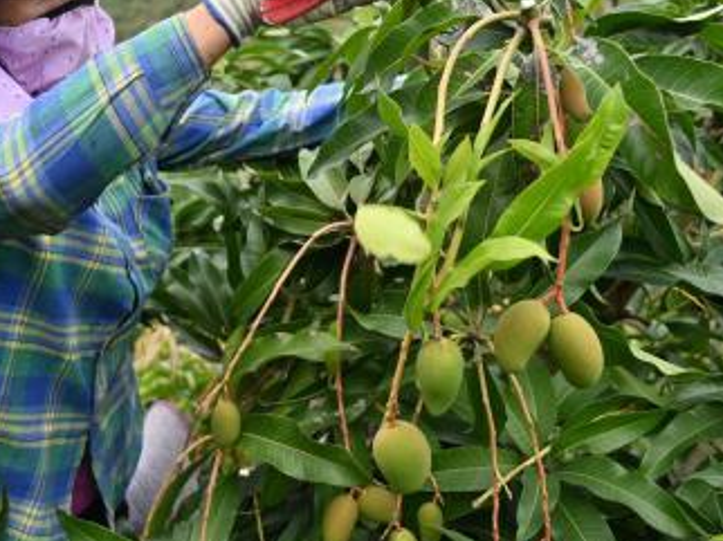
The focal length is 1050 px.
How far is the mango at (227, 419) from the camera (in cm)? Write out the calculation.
Edges: (225, 397), (225, 447)
True span: about 4.0 cm
Span in pixels = 447 - 397 = 50 px
Distance from the camera = focal length * true span / span in pixels = 1050 * 4.0 / 50 = 84.0 cm
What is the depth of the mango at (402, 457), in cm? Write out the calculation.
Edges: (403, 419), (403, 495)
True span: about 4.9 cm
Span in pixels = 495 - 419 = 76 px
Distance from the camera = focal length * true span / span in pixels = 1050 * 4.9 / 76 = 67.7 cm
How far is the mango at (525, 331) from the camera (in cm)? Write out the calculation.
Edges: (520, 300), (520, 372)
True span: about 4.2 cm
Span in pixels = 372 - 300 = 72 px
Distance from the camera = focal length * true span / span in pixels = 1050 * 4.2 / 72 = 61.2 cm
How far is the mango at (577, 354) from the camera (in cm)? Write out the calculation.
Edges: (558, 314), (593, 385)
True span: about 4.8 cm
Span in pixels = sqrt((593 - 558)^2 + (385 - 314)^2) = 79 px
Distance from the camera = focal length * true span / span in pixels = 1050 * 4.8 / 79 = 63.8 cm
